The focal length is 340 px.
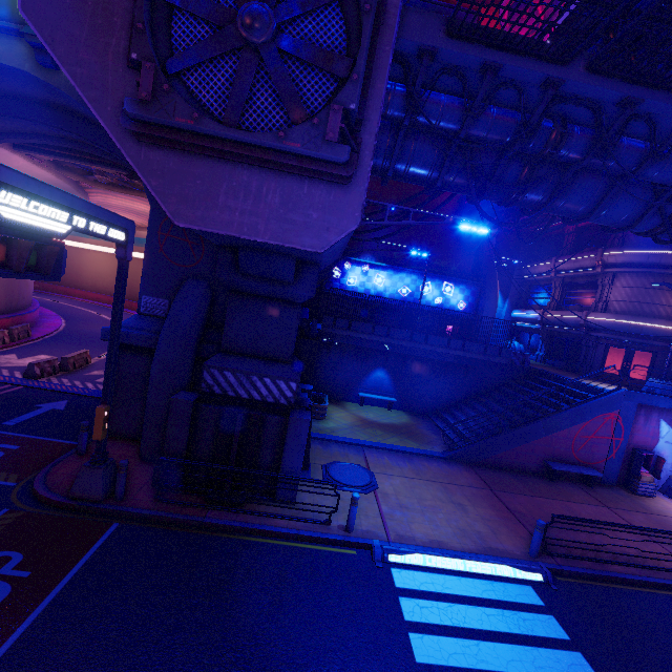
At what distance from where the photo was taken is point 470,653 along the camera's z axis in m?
6.69

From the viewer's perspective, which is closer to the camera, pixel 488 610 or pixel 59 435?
pixel 488 610

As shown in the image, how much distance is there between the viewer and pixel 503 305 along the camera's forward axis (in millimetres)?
34906

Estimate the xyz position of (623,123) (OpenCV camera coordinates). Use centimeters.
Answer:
(759, -562, 888)

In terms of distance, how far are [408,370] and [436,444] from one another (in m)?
5.75

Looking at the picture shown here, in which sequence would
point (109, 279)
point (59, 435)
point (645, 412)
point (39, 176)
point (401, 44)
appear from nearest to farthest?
point (401, 44) → point (59, 435) → point (645, 412) → point (39, 176) → point (109, 279)

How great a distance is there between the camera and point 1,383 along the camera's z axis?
15359mm

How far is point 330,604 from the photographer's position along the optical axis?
7207 millimetres

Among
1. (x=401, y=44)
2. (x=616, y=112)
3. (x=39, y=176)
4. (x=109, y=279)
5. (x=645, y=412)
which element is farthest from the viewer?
(x=109, y=279)

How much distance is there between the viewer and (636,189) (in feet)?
33.2

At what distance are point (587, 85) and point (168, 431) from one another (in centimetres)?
1370

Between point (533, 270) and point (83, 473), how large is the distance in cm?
3604

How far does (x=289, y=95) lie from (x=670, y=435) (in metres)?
22.0

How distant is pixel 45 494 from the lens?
864 cm

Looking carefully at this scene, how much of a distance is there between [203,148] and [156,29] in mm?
2035

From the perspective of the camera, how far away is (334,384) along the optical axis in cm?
2152

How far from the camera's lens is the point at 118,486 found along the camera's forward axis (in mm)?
8812

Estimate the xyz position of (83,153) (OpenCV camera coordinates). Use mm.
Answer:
(-12424, -8963, 16531)

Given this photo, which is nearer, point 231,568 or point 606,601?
point 231,568

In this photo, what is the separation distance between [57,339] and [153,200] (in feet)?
66.2

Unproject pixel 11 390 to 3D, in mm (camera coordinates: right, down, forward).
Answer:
(-14387, 2394, 14875)

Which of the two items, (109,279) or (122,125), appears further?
(109,279)

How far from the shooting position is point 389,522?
1009 centimetres
